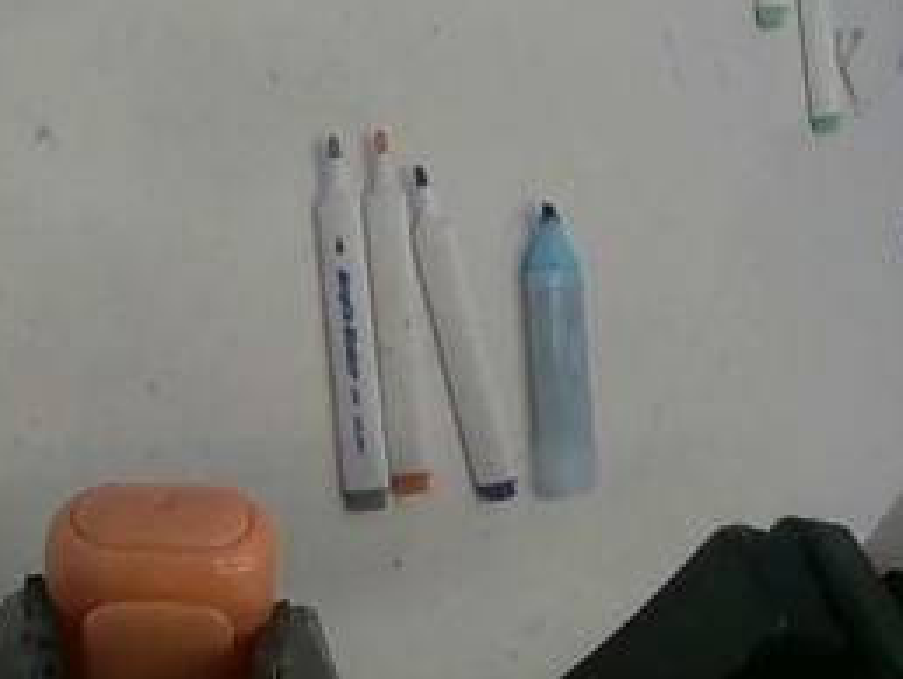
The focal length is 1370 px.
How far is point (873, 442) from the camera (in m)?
0.669
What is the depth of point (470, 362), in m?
0.439
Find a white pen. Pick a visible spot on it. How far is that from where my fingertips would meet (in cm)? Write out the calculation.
Where the fingertips would meet: pixel (185, 611), depth ≈ 14.8 cm
White pen: pixel (491, 453), depth ≈ 44.4 cm
Forward = object depth − fingertip depth = 44.4 − 14.8 = 29.6 cm
Right of the fingertips ≈ 8.3 cm
Down from the fingertips ≈ -0.3 cm
Total distance = √(forward² + right² + down²) = √(29.6² + 8.3² + (-0.3)²) = 30.7 cm
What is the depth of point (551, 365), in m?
0.470
